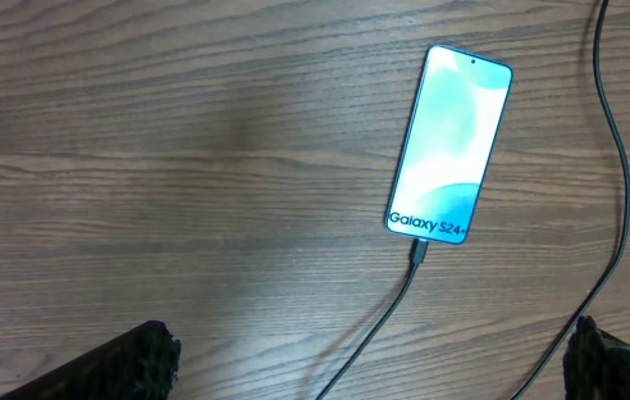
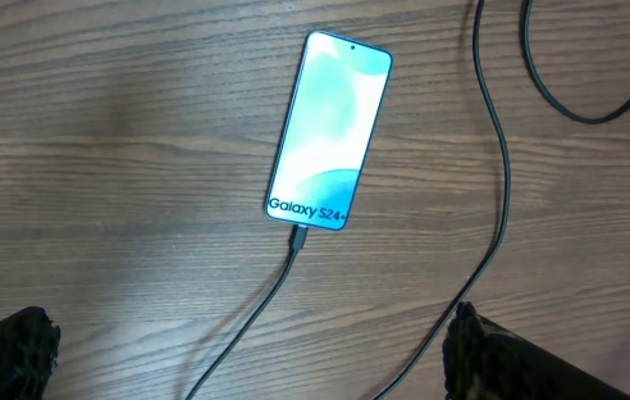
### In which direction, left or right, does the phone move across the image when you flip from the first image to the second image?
left

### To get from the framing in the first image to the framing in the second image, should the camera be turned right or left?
right

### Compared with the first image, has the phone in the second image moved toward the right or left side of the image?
left

